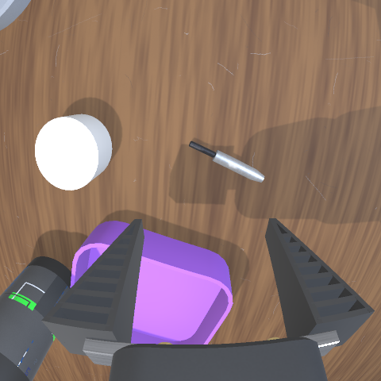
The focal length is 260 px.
How far are the fingers' ends from the cylinder (millimetres)?
Answer:
92 mm.
Looking at the image, is the tray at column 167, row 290 situated on the gripper's left or right?
Answer:
Left.
Could you tell me how far to the left or right the plug is from the fingers (millimetres)?
Answer:
Right: 17 mm.
